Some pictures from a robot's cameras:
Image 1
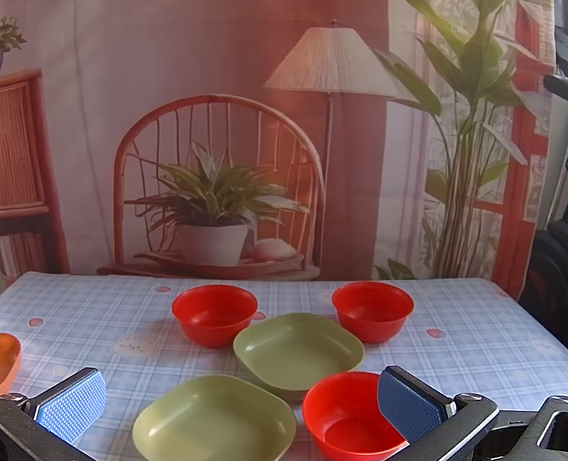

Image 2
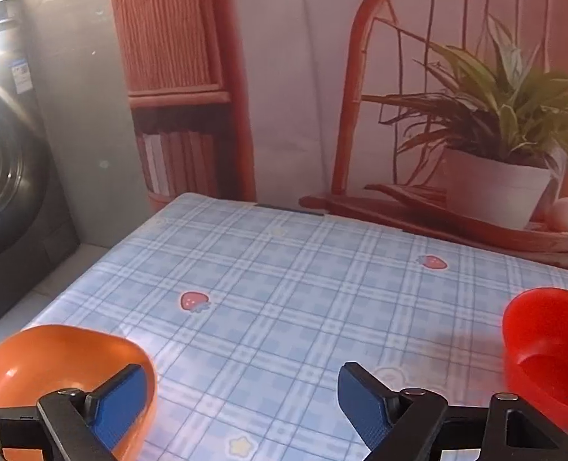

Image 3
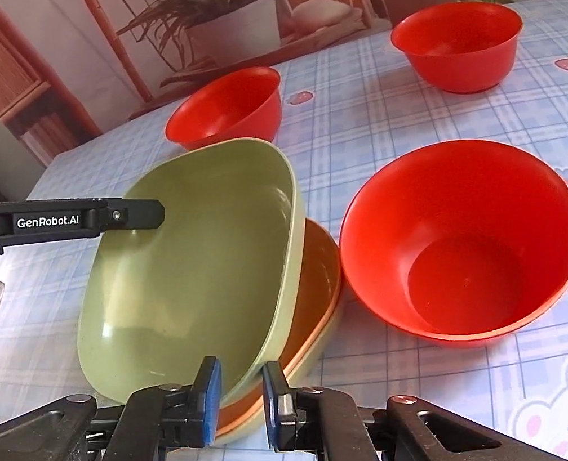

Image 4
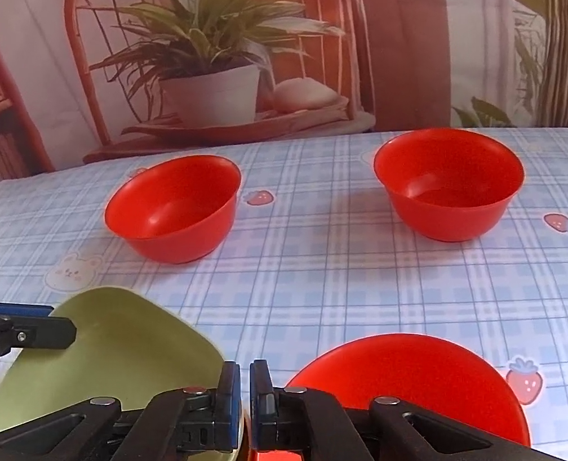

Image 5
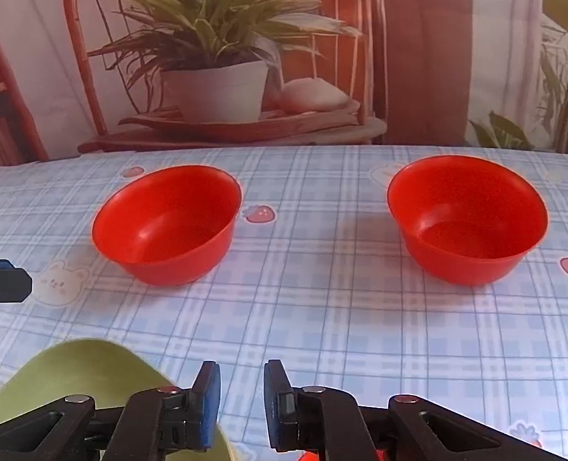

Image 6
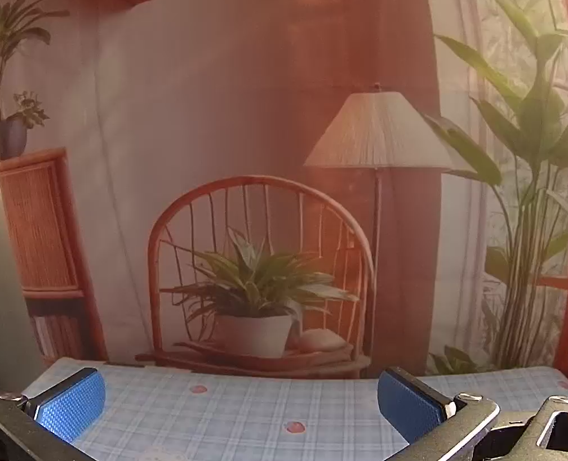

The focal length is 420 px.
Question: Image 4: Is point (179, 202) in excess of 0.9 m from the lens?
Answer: No.

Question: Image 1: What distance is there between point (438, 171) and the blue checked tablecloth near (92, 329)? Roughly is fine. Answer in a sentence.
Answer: That's roughly 0.69 m.

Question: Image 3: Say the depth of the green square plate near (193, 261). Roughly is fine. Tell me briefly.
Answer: Estimated at 0.22 m.

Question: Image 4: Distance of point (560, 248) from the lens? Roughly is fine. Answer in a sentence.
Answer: It's about 0.28 m away.

